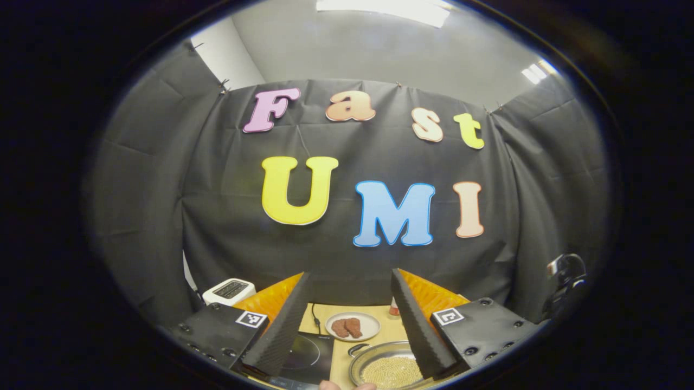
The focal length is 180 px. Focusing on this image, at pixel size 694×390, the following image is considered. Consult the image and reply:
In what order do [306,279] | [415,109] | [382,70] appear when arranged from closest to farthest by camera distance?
[306,279] → [415,109] → [382,70]

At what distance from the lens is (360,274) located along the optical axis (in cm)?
70.5

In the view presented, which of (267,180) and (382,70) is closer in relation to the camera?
(267,180)

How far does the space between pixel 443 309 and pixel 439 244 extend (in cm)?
75.1

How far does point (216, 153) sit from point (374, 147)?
0.861 metres

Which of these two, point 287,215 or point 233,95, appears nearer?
point 287,215

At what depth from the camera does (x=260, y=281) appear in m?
0.693

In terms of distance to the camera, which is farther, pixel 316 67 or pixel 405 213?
pixel 316 67

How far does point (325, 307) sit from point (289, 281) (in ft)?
2.418

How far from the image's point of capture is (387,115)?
2.568 ft

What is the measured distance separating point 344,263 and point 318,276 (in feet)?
0.465

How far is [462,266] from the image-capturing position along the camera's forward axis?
668 mm

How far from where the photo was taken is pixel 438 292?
9.3 centimetres

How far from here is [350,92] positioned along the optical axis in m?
0.826

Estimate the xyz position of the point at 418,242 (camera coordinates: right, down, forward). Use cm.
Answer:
(32.2, 23.0, 70.4)

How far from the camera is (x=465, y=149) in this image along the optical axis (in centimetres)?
75.4

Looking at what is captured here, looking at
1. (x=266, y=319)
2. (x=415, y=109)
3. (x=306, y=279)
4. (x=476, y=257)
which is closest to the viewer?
(x=266, y=319)

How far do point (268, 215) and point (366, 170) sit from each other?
489 mm

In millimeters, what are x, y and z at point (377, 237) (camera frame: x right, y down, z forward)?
(129, 196, 714)

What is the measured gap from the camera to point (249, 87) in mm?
825

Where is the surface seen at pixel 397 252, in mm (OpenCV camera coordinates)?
(224, 275, 705)

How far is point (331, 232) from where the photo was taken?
71.8cm

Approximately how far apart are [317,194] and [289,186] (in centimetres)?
13.8
